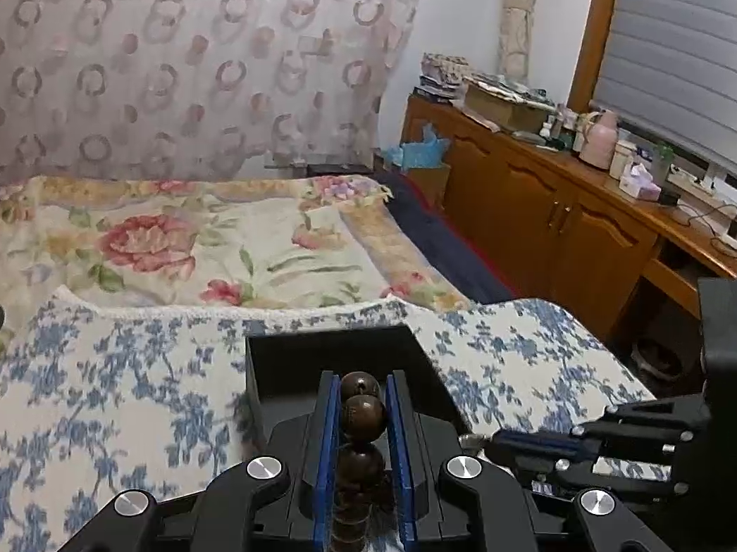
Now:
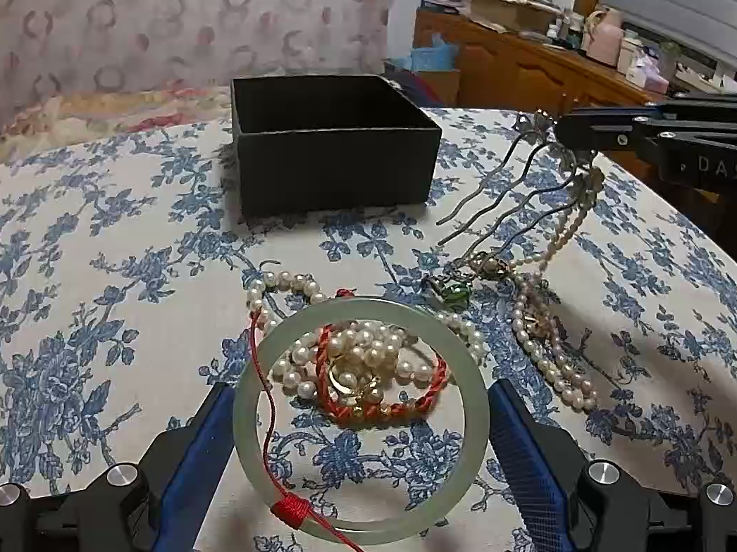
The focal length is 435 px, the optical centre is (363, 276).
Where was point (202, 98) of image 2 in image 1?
[189, 196]
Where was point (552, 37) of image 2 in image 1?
[545, 137]
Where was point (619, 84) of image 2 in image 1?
[611, 194]
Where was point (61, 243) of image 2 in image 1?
hidden
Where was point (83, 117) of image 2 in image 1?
[66, 206]
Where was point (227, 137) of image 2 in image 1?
[239, 380]
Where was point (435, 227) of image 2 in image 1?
hidden
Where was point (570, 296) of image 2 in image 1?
out of view
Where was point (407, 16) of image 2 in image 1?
[399, 103]
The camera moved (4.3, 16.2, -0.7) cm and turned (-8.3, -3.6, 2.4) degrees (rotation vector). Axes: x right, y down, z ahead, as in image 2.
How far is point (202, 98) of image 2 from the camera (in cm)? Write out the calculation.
Match in image 1: (189, 196)
Lens distortion: too large to triangulate
Depth ≈ 121.7 cm
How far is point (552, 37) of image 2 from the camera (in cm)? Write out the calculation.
Match in image 1: (545, 137)
Lens distortion: too large to triangulate
Depth ≈ 156.2 cm
